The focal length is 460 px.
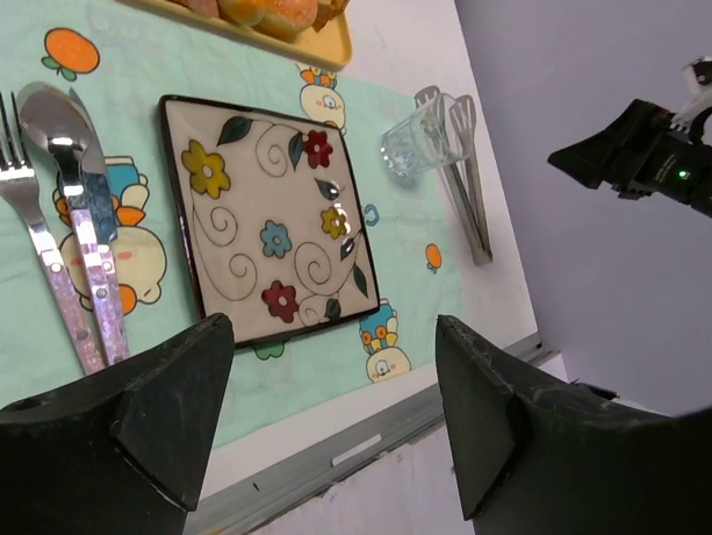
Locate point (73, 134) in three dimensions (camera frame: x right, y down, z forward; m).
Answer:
(-0.196, -0.092, 0.311)

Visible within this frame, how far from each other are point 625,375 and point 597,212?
0.28 m

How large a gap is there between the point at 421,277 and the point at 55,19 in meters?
0.44

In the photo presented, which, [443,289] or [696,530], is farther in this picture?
[443,289]

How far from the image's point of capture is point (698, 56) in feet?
2.24

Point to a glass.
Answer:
(417,140)

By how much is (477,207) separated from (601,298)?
28.3 cm

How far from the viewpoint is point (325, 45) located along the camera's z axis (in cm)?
54.4

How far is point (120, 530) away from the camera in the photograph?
0.258ft

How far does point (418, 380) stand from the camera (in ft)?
1.78

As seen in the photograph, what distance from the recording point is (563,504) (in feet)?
0.21

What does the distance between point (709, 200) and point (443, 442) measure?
379 mm

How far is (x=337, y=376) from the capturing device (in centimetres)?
45.0

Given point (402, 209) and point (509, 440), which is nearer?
point (509, 440)

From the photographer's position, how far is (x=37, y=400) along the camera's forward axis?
0.245 feet

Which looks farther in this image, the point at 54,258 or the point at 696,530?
the point at 54,258

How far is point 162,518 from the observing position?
0.09 m

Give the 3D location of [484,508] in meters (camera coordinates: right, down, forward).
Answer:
(0.027, 0.051, 0.095)
